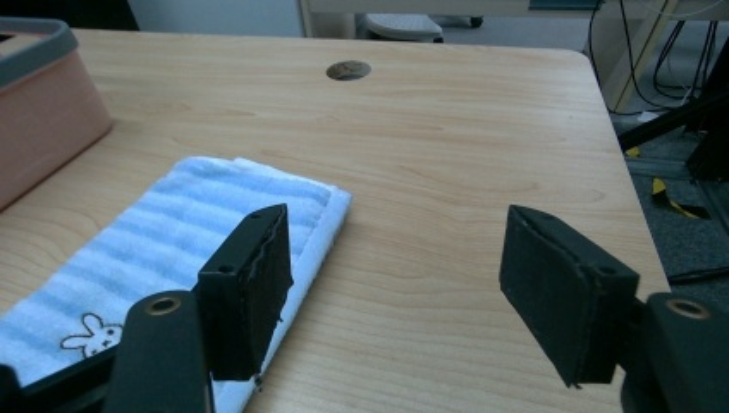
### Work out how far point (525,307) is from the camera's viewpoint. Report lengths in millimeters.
Around 89 mm.

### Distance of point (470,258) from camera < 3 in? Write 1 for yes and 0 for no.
0

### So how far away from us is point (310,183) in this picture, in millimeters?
Around 233 mm.

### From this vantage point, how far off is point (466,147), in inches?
Around 12 in.

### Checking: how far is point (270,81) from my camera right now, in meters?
Around 0.40 m.

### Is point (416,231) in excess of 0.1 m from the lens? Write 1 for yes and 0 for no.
1

